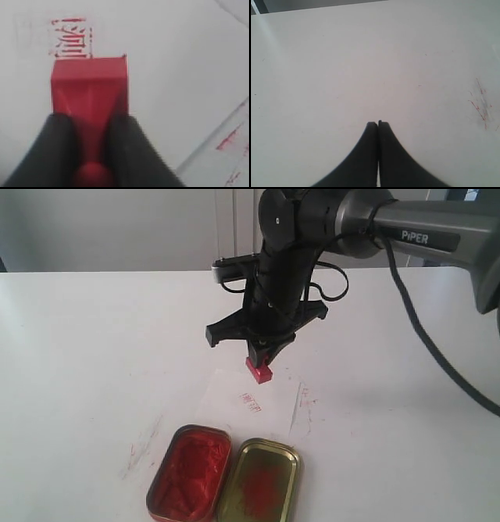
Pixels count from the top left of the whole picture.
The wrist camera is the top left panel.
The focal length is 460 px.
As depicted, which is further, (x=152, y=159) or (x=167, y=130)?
(x=167, y=130)

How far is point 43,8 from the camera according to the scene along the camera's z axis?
0.200 metres

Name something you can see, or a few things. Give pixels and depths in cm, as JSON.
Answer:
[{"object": "red stamp", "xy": [89, 85], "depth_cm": 11.7}]

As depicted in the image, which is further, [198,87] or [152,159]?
[198,87]

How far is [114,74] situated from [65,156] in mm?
29

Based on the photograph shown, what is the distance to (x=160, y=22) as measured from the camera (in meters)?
0.202

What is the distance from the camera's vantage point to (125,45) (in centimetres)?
20.5

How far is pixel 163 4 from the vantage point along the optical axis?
199mm

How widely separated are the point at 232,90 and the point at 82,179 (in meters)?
0.121

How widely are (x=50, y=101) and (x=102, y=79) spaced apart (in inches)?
3.95

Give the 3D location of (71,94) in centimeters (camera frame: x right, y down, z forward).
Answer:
(-1.3, 0.0, 11.6)

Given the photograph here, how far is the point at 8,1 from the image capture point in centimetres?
19.9

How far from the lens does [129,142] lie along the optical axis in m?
0.102

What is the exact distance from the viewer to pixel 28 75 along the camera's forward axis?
8.24 inches

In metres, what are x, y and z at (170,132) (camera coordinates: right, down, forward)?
(0.021, 0.018, 0.218)

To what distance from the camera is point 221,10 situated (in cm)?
20.0
